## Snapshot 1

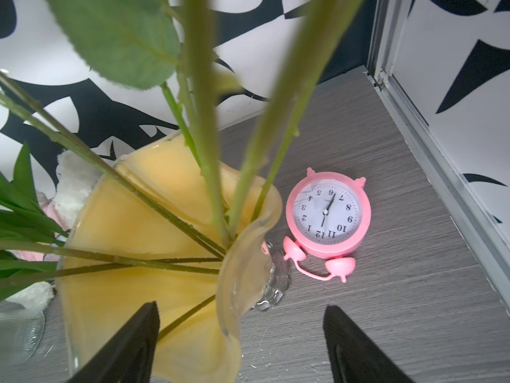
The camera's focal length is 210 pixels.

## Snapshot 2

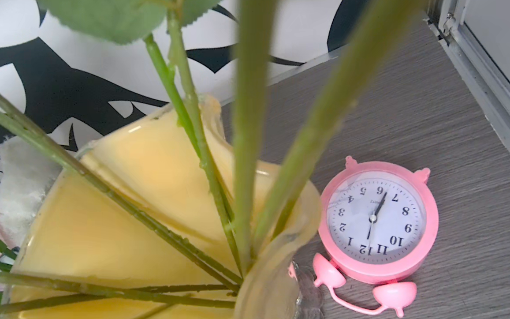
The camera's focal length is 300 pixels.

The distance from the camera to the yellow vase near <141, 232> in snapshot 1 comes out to 168 millimetres.
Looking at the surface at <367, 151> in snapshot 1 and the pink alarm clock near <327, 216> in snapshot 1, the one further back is the surface at <367, 151> in snapshot 1.
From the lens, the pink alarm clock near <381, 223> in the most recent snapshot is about 277 millimetres away.
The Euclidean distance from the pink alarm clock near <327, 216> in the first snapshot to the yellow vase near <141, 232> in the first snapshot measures 226 millimetres.
